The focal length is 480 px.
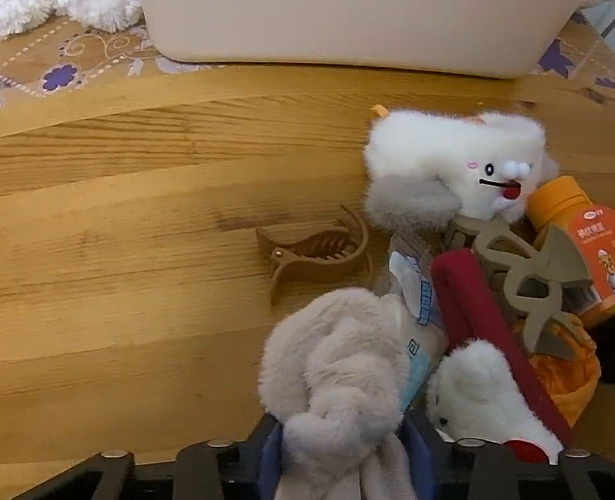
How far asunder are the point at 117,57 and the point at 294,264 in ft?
0.705

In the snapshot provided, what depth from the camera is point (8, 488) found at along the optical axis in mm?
175

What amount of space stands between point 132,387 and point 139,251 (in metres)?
0.070

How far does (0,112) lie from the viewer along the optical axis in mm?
282

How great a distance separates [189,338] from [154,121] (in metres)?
0.142

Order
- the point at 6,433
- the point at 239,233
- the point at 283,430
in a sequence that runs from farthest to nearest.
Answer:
the point at 239,233, the point at 6,433, the point at 283,430

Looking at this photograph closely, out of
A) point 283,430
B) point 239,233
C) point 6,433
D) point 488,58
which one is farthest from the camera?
point 488,58

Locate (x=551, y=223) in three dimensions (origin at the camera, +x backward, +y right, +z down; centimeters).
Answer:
(-22.8, 12.5, -1.7)

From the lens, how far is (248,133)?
0.935 ft

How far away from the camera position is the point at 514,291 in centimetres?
20.3

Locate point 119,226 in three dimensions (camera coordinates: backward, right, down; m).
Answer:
(-0.247, -0.101, -0.015)

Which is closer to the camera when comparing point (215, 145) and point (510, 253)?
point (510, 253)

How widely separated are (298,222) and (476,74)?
0.186 m

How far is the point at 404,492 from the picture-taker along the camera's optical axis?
0.365ft

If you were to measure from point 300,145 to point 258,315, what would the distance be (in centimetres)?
11.0

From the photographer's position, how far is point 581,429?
214 mm

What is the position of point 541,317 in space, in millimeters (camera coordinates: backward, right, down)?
(-192, 101, 28)

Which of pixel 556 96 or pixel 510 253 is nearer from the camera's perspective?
pixel 510 253

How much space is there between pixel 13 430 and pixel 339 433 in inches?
6.78

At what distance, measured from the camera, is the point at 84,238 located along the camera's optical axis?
0.791 ft

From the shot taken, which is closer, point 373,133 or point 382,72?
point 373,133

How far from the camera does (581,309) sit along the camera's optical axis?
202mm

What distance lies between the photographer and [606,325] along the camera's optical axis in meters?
0.203
